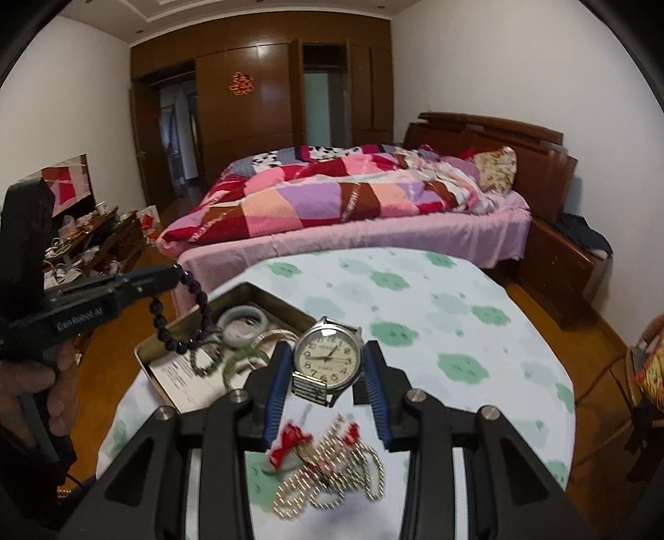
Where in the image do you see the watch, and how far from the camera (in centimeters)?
(328, 359), 11.8 centimeters

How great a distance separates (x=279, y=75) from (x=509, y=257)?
10.419ft

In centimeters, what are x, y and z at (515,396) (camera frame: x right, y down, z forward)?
(23.1, 13.6, 22.0)

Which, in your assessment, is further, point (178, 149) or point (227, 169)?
point (178, 149)

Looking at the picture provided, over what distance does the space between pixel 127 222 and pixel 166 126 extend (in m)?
2.69

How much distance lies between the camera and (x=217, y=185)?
1.41 meters

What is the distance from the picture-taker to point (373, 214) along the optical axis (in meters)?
1.03

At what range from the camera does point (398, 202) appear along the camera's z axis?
3.508 ft

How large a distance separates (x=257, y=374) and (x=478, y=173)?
1793mm

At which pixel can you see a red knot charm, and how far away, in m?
[291,443], 0.212 m

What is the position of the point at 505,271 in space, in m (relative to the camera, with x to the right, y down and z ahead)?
(1.193, -0.083, 1.363)

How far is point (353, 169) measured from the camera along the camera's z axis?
1.24 meters

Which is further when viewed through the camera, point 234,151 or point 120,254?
point 234,151

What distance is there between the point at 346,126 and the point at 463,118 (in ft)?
5.73

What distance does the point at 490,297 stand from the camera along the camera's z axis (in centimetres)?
36.8

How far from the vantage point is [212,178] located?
9.648 feet

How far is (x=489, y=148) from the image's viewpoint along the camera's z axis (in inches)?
55.82

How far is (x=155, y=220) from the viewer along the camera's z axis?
8.177ft

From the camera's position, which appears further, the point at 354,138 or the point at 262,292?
the point at 354,138

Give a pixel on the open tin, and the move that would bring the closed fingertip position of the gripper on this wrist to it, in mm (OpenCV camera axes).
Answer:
(266, 299), offset (-85, -13, 232)
